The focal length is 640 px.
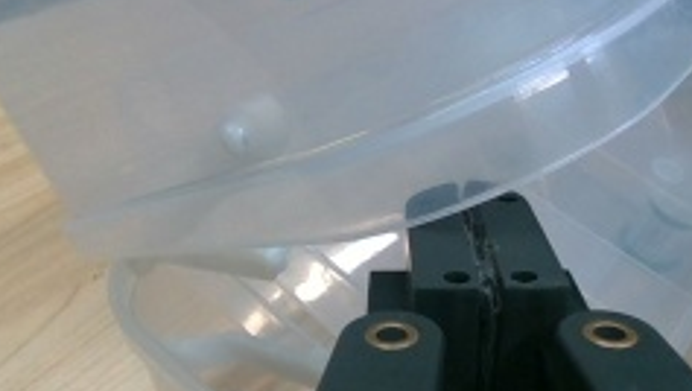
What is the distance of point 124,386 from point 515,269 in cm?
25.6

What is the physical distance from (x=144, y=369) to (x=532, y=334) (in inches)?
10.15

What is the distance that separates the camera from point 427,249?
0.310 feet

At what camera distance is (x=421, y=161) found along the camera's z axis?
10.7 centimetres

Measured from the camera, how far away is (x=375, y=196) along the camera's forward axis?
0.111 m

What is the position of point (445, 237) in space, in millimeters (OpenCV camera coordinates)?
(15, 7, 97)

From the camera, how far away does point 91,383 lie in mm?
296

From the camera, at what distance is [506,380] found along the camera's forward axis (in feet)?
0.273

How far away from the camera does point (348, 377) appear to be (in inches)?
2.68

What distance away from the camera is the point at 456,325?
8.4 cm

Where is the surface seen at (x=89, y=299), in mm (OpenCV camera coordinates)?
(-127, 52, 328)

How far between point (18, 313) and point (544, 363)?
0.998ft

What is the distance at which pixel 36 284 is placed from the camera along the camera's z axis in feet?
1.089

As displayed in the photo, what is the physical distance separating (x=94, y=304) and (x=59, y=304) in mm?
16

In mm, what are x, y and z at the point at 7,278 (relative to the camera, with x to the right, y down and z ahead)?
(-168, 42, 333)

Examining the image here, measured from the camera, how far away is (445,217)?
104mm
